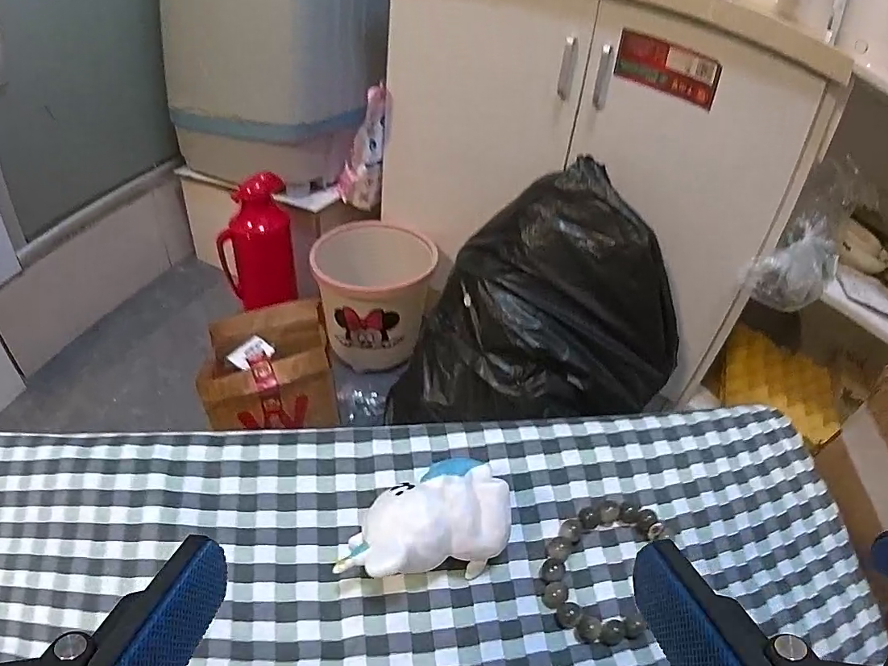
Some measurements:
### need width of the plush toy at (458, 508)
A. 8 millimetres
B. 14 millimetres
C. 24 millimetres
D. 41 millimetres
D. 41 millimetres

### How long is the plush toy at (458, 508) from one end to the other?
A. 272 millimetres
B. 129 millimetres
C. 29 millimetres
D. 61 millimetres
D. 61 millimetres

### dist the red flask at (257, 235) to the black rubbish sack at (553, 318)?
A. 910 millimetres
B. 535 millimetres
B. 535 millimetres

